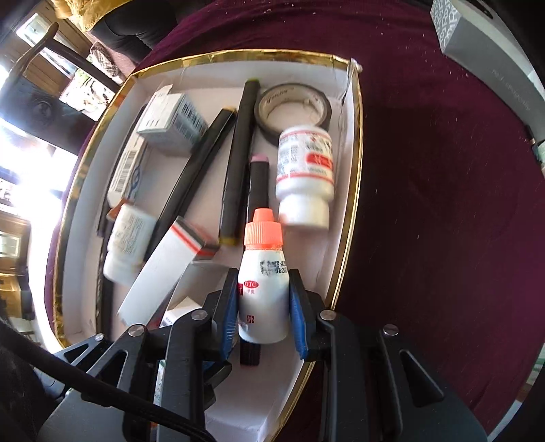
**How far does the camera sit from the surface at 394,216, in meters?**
0.14

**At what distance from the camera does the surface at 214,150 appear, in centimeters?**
17

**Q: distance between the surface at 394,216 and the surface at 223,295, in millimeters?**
136

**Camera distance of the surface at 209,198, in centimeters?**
16

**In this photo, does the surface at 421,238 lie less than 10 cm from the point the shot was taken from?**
No

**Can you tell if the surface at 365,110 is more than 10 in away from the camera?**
No

